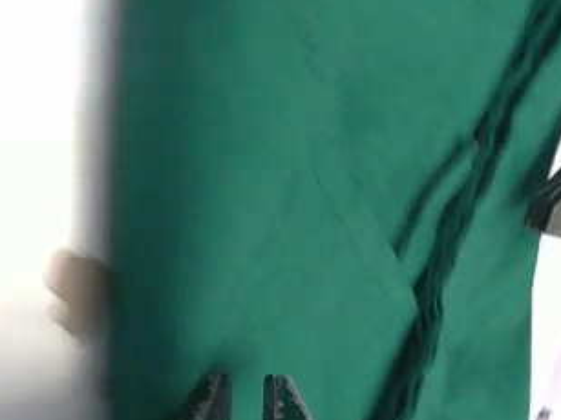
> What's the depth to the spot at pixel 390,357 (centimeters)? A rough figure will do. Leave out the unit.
23
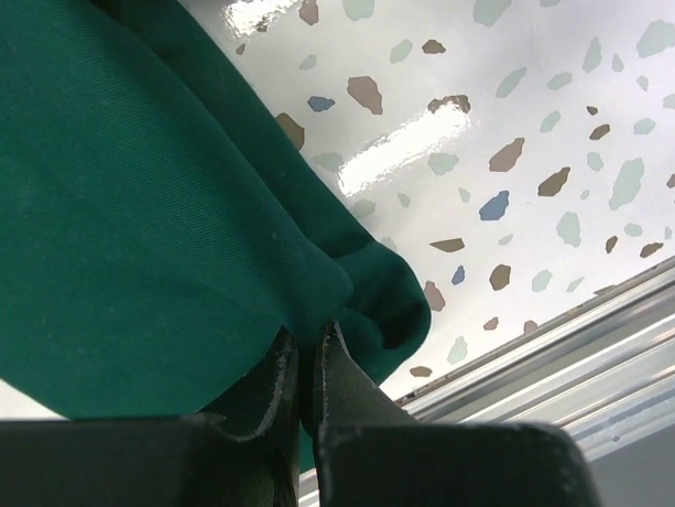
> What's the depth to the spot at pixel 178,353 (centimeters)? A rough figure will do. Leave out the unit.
22
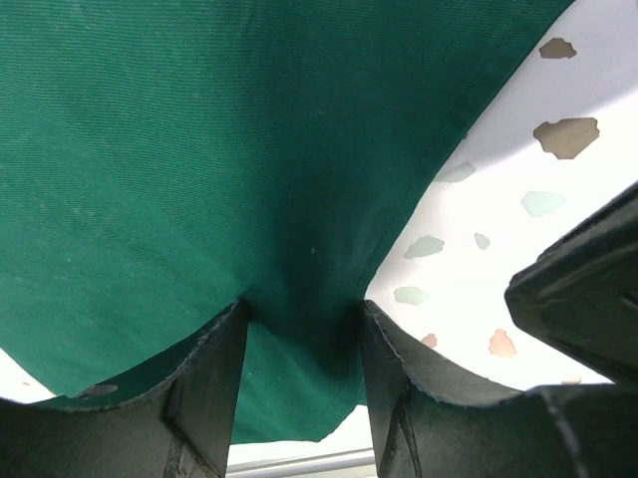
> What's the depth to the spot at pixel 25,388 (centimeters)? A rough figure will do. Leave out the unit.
29
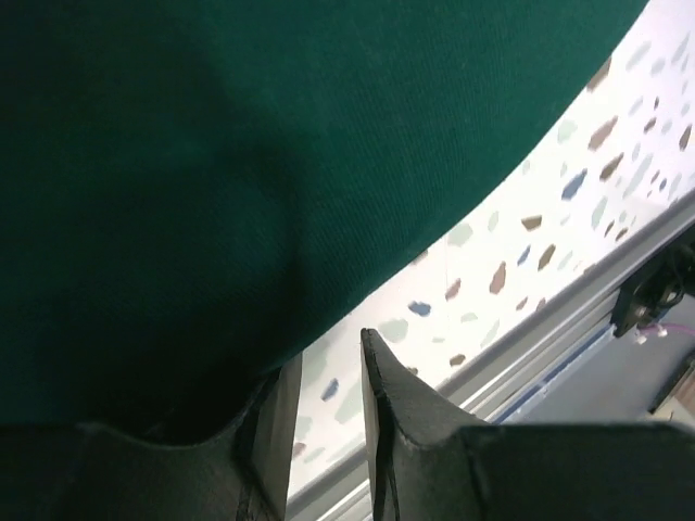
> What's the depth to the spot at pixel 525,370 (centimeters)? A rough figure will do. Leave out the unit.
30
